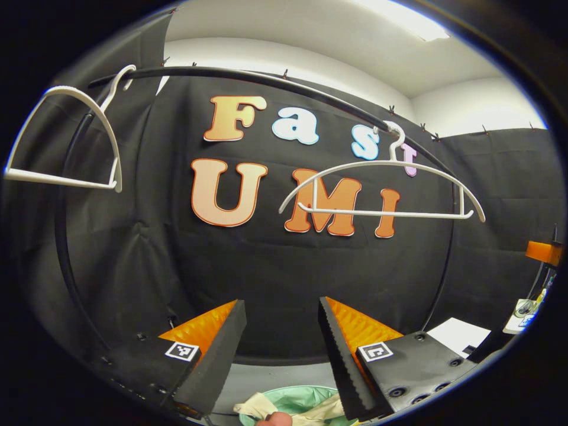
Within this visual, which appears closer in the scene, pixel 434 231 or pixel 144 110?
pixel 144 110

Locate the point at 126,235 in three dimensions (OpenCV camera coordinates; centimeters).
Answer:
(-69.2, 11.2, 61.7)

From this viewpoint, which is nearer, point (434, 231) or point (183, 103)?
point (183, 103)

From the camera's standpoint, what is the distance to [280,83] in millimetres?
206

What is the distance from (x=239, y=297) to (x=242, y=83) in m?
1.25

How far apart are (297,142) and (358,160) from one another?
1.178ft

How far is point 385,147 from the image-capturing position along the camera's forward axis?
954 mm

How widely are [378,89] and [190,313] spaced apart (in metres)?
2.43

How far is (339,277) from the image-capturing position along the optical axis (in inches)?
34.19

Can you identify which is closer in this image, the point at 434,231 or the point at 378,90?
the point at 434,231

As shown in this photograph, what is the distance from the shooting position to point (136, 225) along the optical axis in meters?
0.68

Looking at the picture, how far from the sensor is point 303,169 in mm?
855

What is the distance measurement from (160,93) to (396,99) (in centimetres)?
196.1

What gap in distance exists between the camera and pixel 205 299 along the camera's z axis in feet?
2.66

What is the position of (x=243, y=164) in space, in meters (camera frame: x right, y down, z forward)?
(-0.177, -0.239, 0.790)

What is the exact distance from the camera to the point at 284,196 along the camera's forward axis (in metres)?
0.85

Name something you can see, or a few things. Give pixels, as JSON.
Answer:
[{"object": "green hamper", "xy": [289, 397]}]

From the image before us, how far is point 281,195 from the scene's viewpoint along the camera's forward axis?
0.85m
